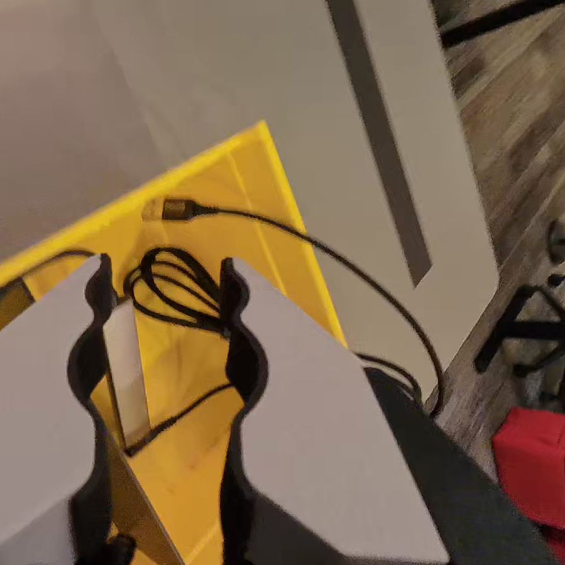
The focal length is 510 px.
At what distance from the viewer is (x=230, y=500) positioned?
0.243 feet

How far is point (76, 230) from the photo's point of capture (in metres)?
0.184

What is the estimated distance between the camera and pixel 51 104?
280 mm

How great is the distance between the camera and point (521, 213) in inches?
111.80

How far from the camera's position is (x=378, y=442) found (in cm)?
8.3

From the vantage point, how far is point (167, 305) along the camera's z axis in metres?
0.319

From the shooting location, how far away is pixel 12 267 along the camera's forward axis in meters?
0.164

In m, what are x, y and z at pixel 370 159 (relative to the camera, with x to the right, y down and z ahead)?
(0.074, -0.118, 0.534)

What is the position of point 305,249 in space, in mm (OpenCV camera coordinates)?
(8, -18, 291)

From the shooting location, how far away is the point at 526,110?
289.4 centimetres

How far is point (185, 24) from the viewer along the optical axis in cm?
36.0

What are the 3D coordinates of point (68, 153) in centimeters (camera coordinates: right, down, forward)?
(-13.1, -7.8, 28.7)
